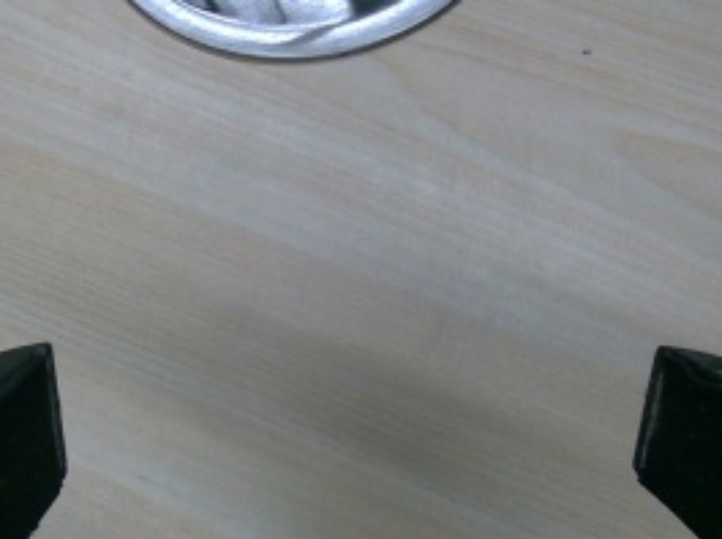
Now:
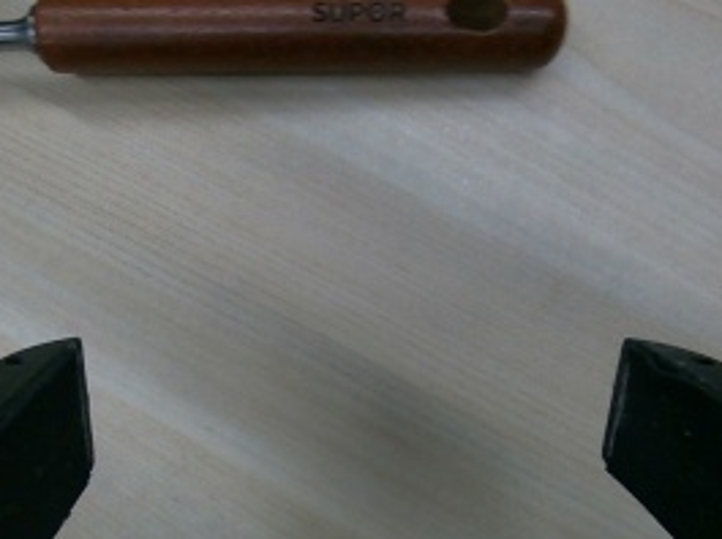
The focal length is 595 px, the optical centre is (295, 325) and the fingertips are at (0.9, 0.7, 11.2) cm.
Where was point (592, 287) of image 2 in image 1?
[471, 316]
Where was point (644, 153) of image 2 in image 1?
[502, 197]
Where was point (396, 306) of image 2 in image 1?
[301, 351]
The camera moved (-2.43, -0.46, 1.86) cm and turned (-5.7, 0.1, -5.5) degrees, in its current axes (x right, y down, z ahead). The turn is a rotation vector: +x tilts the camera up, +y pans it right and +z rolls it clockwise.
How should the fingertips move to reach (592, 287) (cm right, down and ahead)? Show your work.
Match in image 1: (471, 316)
Lens distortion: small
With the camera's turn undone = (471, 316) rotated by (5.7, -0.1, 5.5) degrees = (474, 274)
Disparity in x = 474 - 592 = -118 px
Pixels from centre = 474 - 295 = 179 px
Depth = (focal length × move right - pixels from centre × move ahead) / disparity = (595 × (-2.43) - 179 × 1.86) / (-118) = (-1445.85 - 332.94) / (-118) = -1778.79 / (-118) = 15.1 cm
Right of the camera = (x - centre x) × depth / focal length = (592 - 295) × 15.1 / 595 = 7.5 cm
Down from the camera = (y - centre y) × depth / focal length = (287 - 325) × 15.1 / 595 = -1.0 cm
From the fingertips = (right, down, depth) - fingertips = (7.5, -1.0, 15.1) - (0.9, 0.7, 11.2) = (6.6, -1.7, 3.9) cm
Between the fingers? no
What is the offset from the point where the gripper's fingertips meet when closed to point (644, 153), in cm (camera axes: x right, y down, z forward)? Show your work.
Match in image 1: (502, 197)
Lens distortion: small
With the camera's turn undone = (502, 197) rotated by (5.7, -0.1, 5.5) degrees = (521, 155)
Disparity in x = 521 - 644 = -123 px
Pixels from centre = 521 - 295 = 226 px
Depth = (focal length × move right - pixels from centre × move ahead) / disparity = (595 × (-2.43) - 226 × 1.86) / (-123) = (-1445.85 - 420.36) / (-123) = -1866.21 / (-123) = 15.2 cm
Right of the camera = (x - centre x) × depth / focal length = (644 - 295) × 15.2 / 595 = 8.9 cm
Down from the camera = (y - centre y) × depth / focal length = (153 - 325) × 15.2 / 595 = -4.4 cm
From the fingertips = (right, down, depth) - fingertips = (8.9, -4.4, 15.2) - (0.9, 0.7, 11.2) = (8.0, -5.1, 4.0) cm
Between the fingers? no
